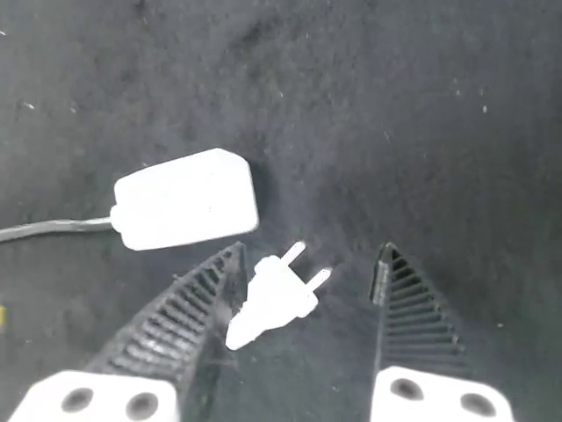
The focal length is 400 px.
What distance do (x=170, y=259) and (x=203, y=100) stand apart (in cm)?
6.8

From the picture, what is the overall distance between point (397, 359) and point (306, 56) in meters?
0.109

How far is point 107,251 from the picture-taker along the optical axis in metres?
0.179

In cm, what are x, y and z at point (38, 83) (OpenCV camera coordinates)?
(-11.4, -5.8, 19.1)

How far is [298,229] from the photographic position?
0.494 ft

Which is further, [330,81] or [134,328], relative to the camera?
[330,81]

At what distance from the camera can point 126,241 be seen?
157 mm

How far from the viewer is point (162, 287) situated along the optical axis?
17.1cm

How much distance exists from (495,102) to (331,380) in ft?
0.365

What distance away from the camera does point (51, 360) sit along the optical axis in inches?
7.53

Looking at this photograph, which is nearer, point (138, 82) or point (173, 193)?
point (173, 193)

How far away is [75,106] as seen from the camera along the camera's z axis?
0.184 m

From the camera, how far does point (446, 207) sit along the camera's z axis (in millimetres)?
134

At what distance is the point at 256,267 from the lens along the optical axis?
0.502ft

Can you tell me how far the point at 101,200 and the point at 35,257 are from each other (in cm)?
4.8

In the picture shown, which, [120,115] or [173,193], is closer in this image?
[173,193]

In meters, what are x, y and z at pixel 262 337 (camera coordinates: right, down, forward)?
(-0.005, 0.051, 0.156)
